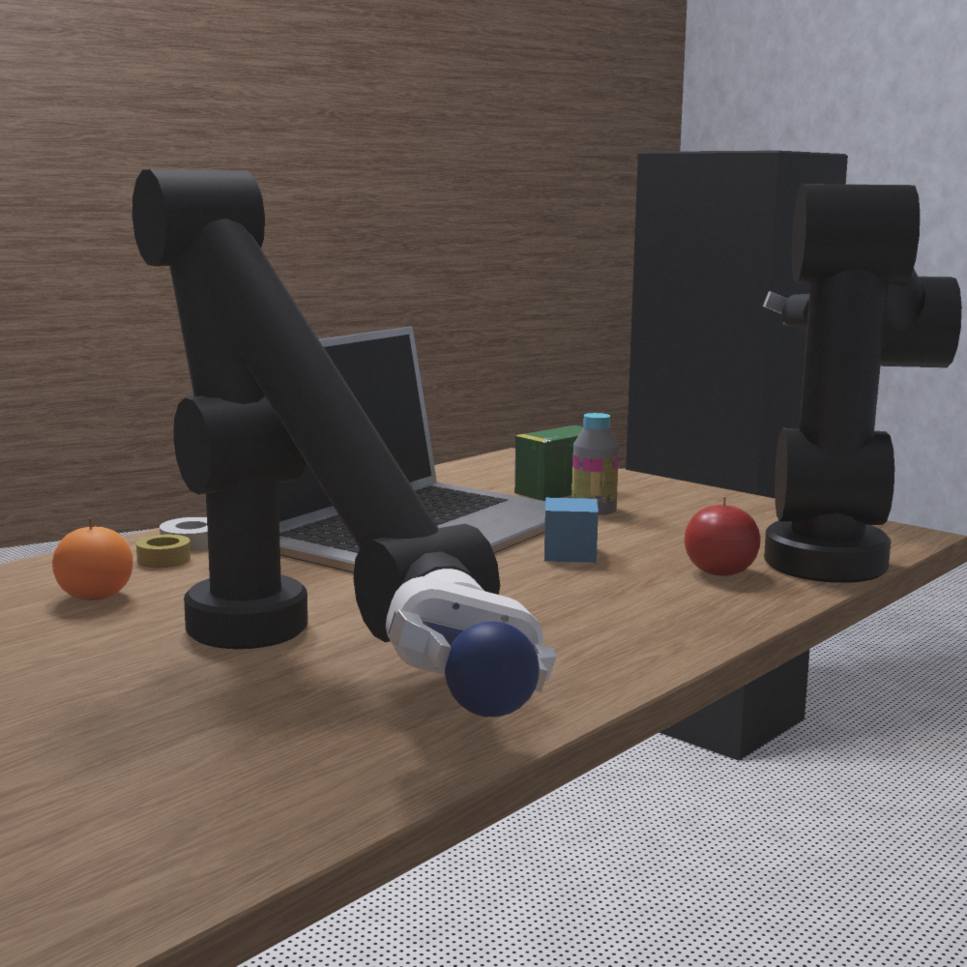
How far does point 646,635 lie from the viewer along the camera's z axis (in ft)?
3.418

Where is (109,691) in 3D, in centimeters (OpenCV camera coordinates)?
(-27.5, 15.3, 91.6)

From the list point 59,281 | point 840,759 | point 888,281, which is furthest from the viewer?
point 59,281

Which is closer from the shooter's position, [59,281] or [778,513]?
[778,513]

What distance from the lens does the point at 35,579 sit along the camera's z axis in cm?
116.9

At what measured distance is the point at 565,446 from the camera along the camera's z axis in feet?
4.863

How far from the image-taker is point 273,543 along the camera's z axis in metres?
1.015

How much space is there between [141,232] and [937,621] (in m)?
2.947

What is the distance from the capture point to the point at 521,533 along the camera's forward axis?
4.275ft

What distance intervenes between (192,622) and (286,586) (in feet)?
0.274

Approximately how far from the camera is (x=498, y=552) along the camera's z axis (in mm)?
1270

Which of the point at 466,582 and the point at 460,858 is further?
the point at 460,858

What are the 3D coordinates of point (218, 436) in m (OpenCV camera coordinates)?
(-0.204, -0.036, 0.959)

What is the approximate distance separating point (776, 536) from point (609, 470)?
24.8cm

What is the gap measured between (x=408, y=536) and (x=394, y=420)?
0.543 m

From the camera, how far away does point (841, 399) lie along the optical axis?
1.163 metres

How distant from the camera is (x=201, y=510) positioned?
4.359 meters

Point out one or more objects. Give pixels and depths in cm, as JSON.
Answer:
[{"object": "bottle", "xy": [596, 463], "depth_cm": 140.3}]
